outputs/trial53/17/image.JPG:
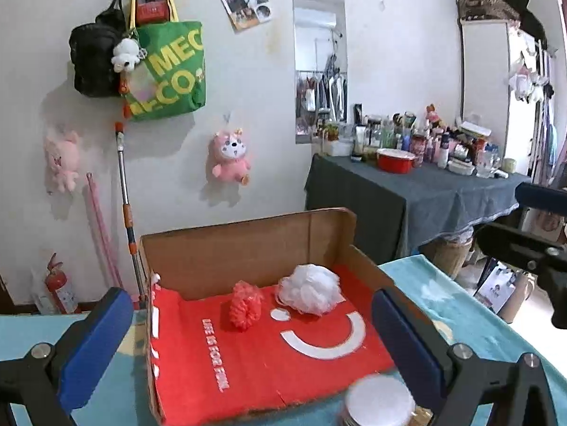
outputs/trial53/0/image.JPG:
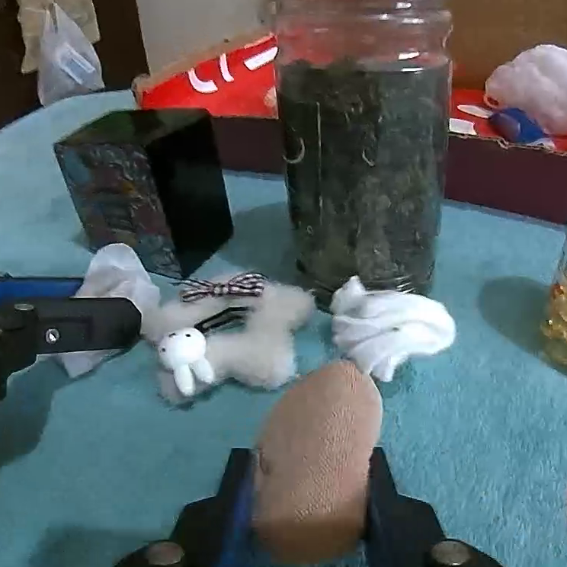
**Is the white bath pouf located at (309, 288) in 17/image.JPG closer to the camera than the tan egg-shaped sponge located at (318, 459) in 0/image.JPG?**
No

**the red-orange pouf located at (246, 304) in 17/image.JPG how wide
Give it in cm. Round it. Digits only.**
5

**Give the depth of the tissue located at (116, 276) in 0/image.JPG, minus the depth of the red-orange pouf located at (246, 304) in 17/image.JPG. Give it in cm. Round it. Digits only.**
-23

